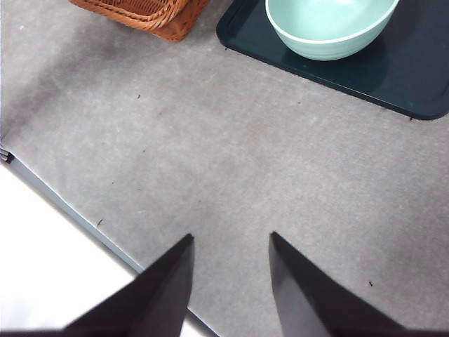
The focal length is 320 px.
**Which way, right or left, should the bowl seen at (321,29) be shifted to be centred horizontally in the image?**
left

**With respect to the dark tray seen at (400,73), does the basket seen at (169,19) appear down or up in the frame?**
up

**robot gripper, avoid the bowl seen at (321,29): which vertical image direction?**
down

**In this photo, is the gripper on the right or the left side of the dark tray seen at (400,73)?**
left

**quick one: does the basket seen at (169,19) have to move left or right to line up with the gripper?**
right

